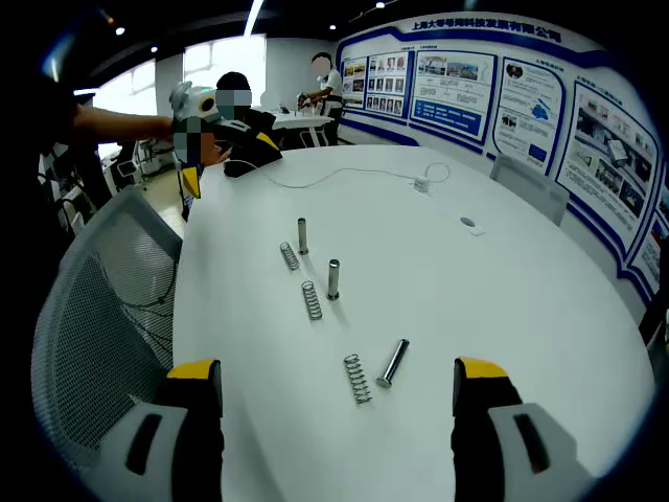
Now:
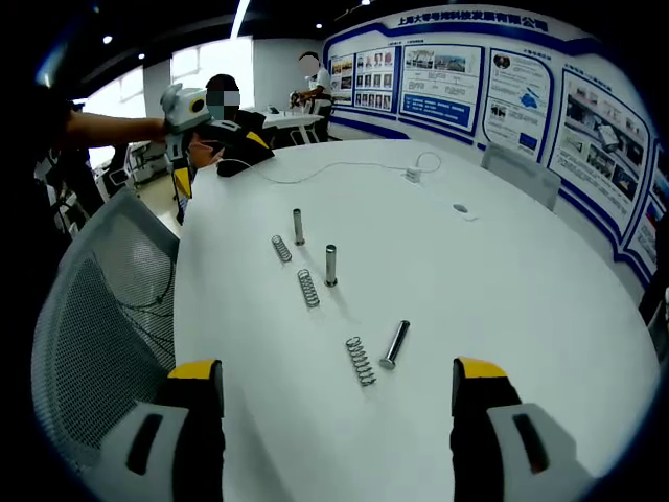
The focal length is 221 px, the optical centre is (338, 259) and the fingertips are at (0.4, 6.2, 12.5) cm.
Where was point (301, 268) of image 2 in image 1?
[306, 279]
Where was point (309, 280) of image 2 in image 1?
[313, 293]
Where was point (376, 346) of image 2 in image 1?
[374, 365]
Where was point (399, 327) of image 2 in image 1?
[398, 346]
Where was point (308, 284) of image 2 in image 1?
[312, 297]
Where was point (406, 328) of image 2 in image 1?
[405, 347]
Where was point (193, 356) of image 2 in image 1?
[193, 356]
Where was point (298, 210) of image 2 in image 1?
[303, 220]
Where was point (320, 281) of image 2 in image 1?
[322, 294]
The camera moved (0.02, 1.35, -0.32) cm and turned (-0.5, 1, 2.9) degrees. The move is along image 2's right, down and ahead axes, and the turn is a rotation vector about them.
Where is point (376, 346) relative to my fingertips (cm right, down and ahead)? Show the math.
Match in image 1: (374, 365)
Lens distortion: too large to triangulate
Depth ≈ 21.8 cm
Right of the camera ≈ 4.1 cm
Down from the camera ≈ 9.2 cm
From the fingertips = (right, down, depth) - fingertips = (4.1, 9.2, 21.8) - (0.4, 6.2, 12.5) = (3.7, 3.0, 9.3) cm
Would the fingertips close on that exact spot? no
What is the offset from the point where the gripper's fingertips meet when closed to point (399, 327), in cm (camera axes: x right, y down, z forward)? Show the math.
Match in image 1: (398, 346)
Lens distortion: too large to triangulate
Depth ≈ 22.9 cm
Right of the camera ≈ 6.8 cm
Down from the camera ≈ 7.6 cm
From the fingertips = (right, down, depth) - fingertips = (6.8, 7.6, 22.9) - (0.4, 6.2, 12.5) = (6.4, 1.4, 10.4) cm
Would the fingertips close on that exact spot? no
